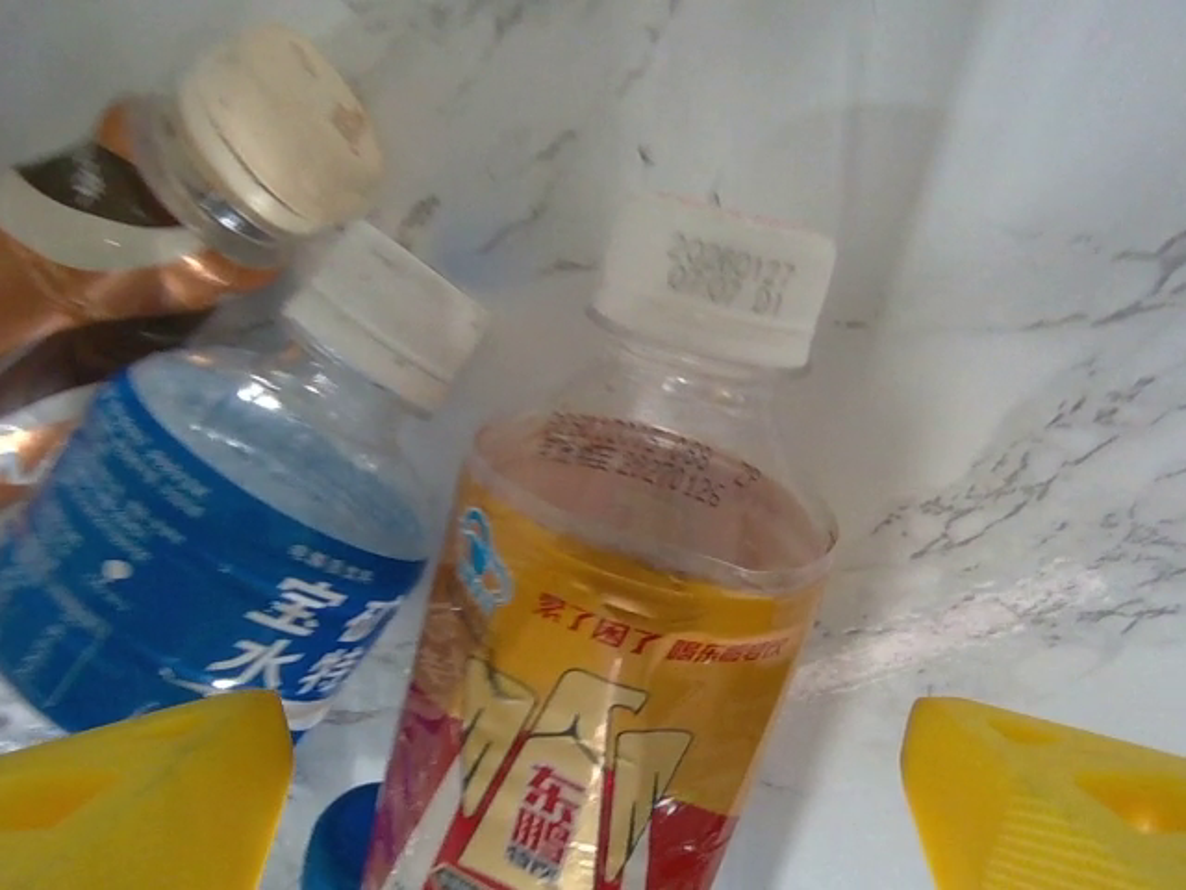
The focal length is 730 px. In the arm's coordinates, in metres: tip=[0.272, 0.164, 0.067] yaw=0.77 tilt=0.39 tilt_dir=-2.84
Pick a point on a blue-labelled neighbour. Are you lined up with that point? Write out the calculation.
Blue-labelled neighbour: pixel (204, 557)
Going straight down, the gripper lands at: (597, 732)
Error right in the picture ≈ -0.060 m
Error up in the picture ≈ 0.017 m
Picture right, in the arm's axes = (cos(yaw), sin(yaw)) = (cos(0.77), sin(0.77)) = (0.718, 0.696)
Picture up, in the arm's axes = (-sin(yaw), cos(yaw)) = (-0.696, 0.718)
Move = error right × picture right + error up × picture up = -0.060 × (0.718, 0.696) + 0.017 × (-0.696, 0.718) = (-0.055, -0.030) m
Target = tip + move = (0.272, 0.164) + (-0.055, -0.030) = (0.217, 0.134) m
Length of the move = √((-0.055)² + (-0.030)²) = 0.063 m
Lined up (within 0.02 m)? 0.063 ≥ 0.02, so no
